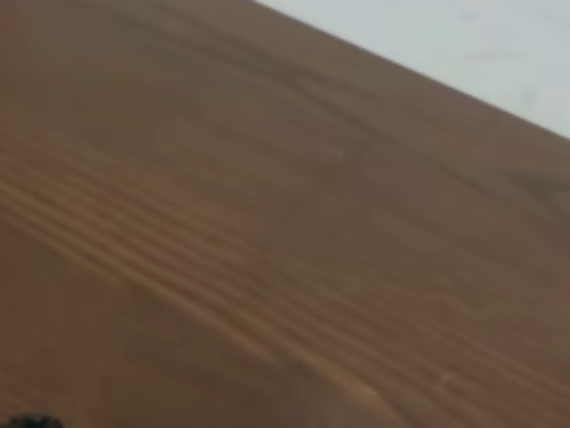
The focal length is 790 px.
* **spatial distance the spot at pixel (406,233) to the spot at pixel (100,163) (millimeters):** 168
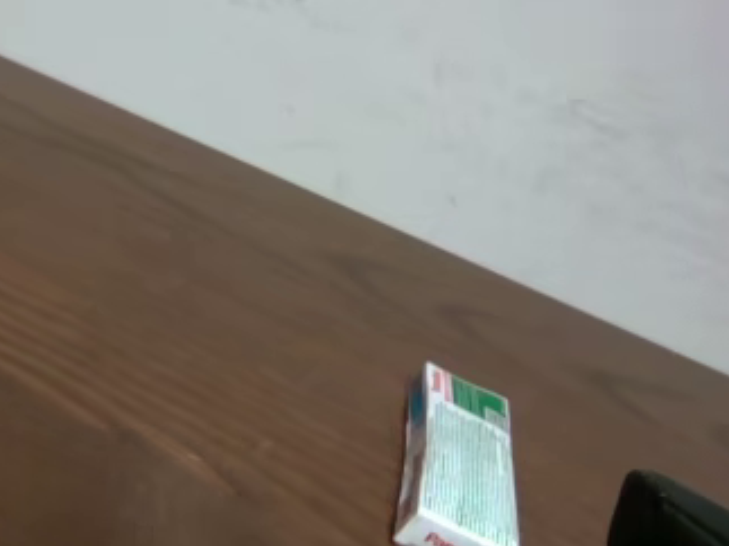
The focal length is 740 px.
* **spatial distance the spot at pixel (560,5) to the spot at pixel (256,48) (millimeters):** 231
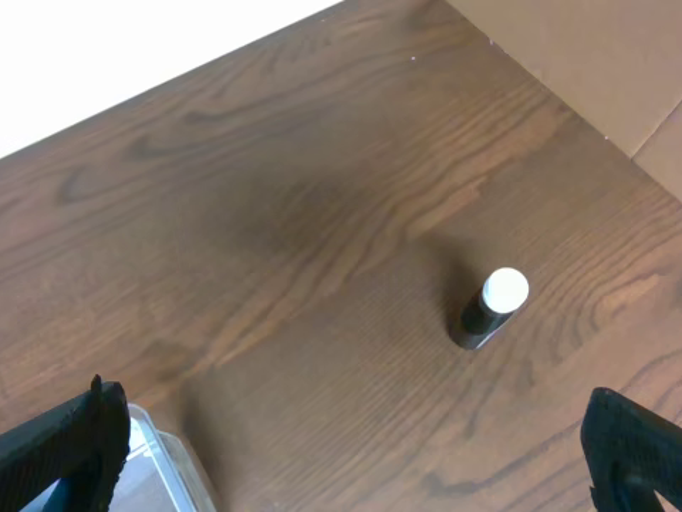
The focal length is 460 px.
* **spatial distance the spot at pixel (50,97) to the spot at pixel (658,260) (millimeters):** 669
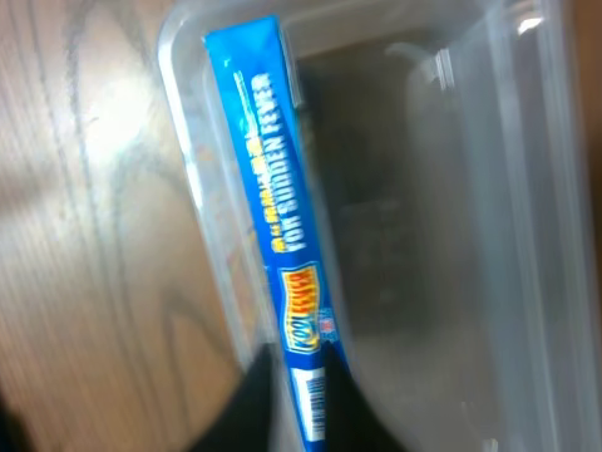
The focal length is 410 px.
* **spatial distance the spot at pixel (552,358) to the spot at pixel (443,65) (millimeters):** 193
